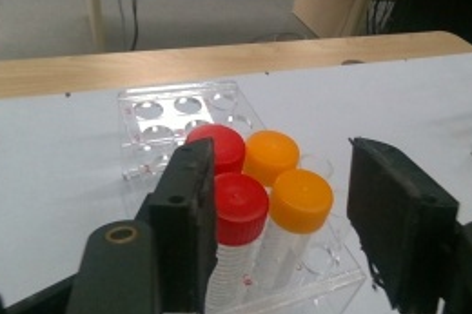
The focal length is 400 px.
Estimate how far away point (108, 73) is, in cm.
41.5
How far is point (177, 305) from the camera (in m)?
0.082
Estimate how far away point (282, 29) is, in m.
2.173
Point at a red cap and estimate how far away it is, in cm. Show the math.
Pixel: (238, 191)
Opposite edges: (241, 175), (241, 244)
Span in pixels = 244 − 175 = 69 px
Physical span ≈ 2.0 cm
Distance from the camera = focal length × physical span ÷ span in pixels = 400 × 2.0 ÷ 69 = 11.6 cm
